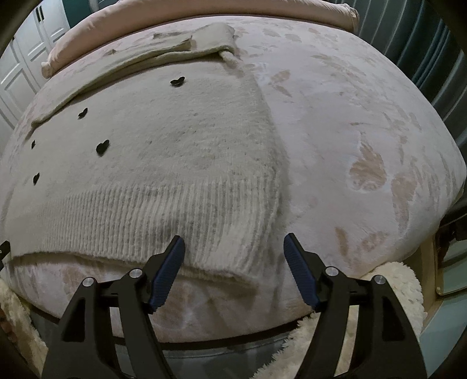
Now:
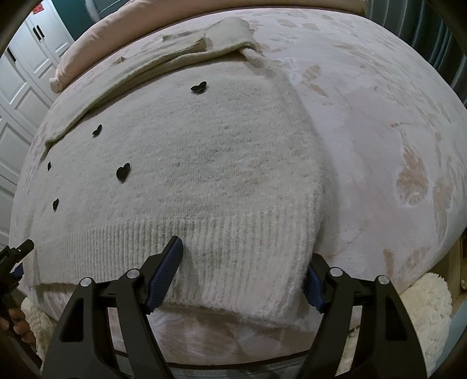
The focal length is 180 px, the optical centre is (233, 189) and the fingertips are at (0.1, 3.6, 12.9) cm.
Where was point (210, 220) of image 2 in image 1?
[171, 187]
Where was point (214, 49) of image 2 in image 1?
[197, 49]
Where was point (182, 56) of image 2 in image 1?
[168, 53]
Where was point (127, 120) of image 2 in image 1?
[113, 105]
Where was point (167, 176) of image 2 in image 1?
[140, 150]
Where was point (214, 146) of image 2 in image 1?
[182, 128]
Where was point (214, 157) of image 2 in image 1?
[181, 137]
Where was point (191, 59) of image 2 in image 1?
[175, 56]
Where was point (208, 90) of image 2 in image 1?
[185, 84]
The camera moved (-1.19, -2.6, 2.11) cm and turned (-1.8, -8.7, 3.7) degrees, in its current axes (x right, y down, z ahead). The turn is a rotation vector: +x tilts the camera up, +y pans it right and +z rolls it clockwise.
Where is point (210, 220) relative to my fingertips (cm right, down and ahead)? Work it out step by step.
Match in image 1: (171, 187)
Lens distortion: small
With the camera's turn undone = (171, 187) rotated by (1.8, 8.7, -3.7) degrees = (200, 185)
Parallax in y = 185 - 220 = -35 px
Pixels from centre = 185 - 189 = -4 px
Depth = (focal length * move down - pixels from centre * move ahead) / parallax = (180 * (-2.6) - (-4) * 2.11) / (-35) = (-468 - (-8.44)) / (-35) = -459.56 / (-35) = 13.1 cm
Right of the camera = (x - centre x) * depth / focal length = (210 - 233) * 13.1 / 180 = -1.7 cm
Down from the camera = (y - centre y) * depth / focal length = (220 - 189) * 13.1 / 180 = 2.3 cm
Offset = (right, down, depth) - fingertips = (-1.7, 2.3, 13.1) - (0.1, 3.6, 12.9) = (-1.8, -1.3, 0.2) cm
Between the fingers? maybe
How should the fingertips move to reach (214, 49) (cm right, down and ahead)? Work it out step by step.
Match in image 1: (197, 49)
Lens distortion: too large to triangulate
Depth ~ 21.1 cm
Right of the camera ~ -2.8 cm
Down from the camera ~ -21.5 cm
Offset = (right, down, depth) - fingertips = (-2.8, -21.5, 21.1) - (0.1, 3.6, 12.9) = (-2.9, -25.1, 8.2) cm
Between the fingers? no
